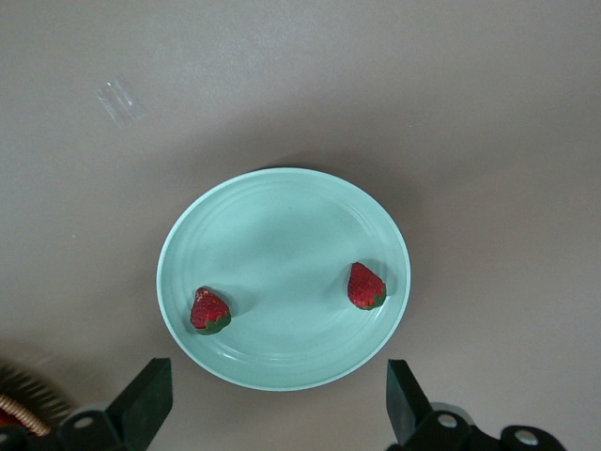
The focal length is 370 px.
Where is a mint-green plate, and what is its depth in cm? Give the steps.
Pixel: (283, 226)
Edge pixels: (156, 279), (409, 279)
Span in the image = 409 - 156 = 253 px
Actual span ≈ 19.4 cm
Depth = focal length * actual span / span in the image = 370 * 19.4 / 253 = 28.4 cm
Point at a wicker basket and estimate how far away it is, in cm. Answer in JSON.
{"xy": [20, 412], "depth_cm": 29.1}
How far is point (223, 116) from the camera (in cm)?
26.0
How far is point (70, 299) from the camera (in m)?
0.298
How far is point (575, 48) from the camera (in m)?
0.265
